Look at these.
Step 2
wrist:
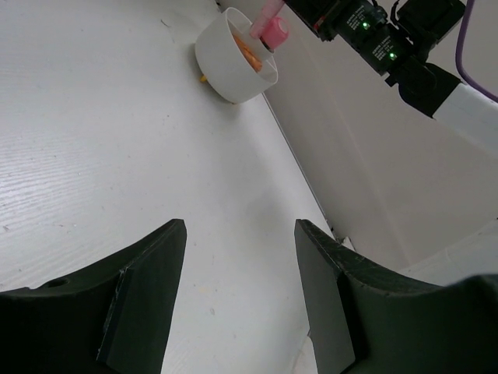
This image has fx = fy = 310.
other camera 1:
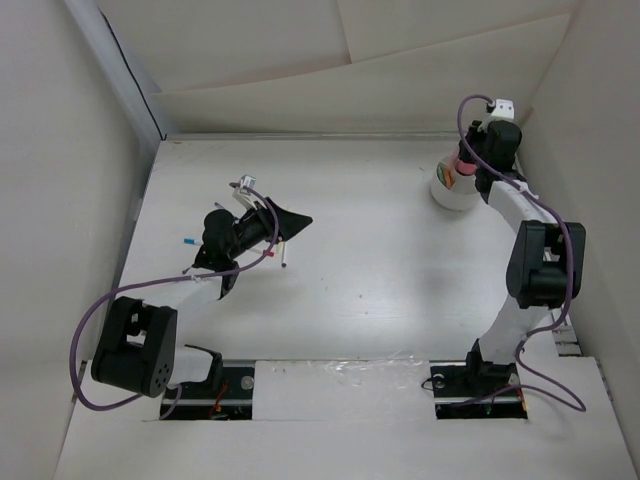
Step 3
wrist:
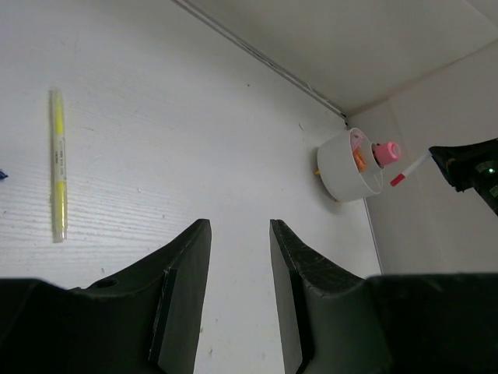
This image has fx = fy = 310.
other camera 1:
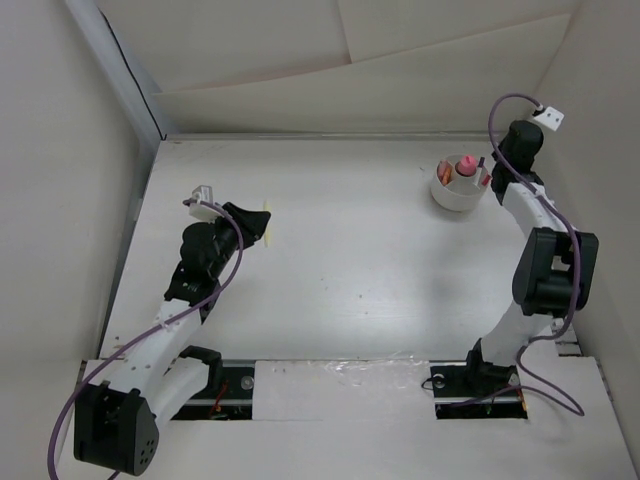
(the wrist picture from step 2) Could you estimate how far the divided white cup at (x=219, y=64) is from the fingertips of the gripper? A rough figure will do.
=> 0.42 metres
